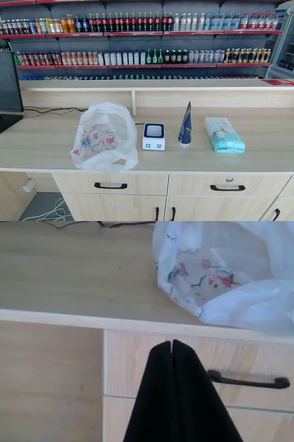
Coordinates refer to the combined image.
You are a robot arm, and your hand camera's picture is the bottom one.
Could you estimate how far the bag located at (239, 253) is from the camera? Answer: Around 65.1 cm
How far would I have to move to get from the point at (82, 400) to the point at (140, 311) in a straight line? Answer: Around 84.0 cm
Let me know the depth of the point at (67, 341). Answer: Around 109.0 cm
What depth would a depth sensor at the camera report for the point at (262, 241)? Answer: Around 63.6 cm
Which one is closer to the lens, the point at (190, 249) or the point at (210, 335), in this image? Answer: The point at (210, 335)
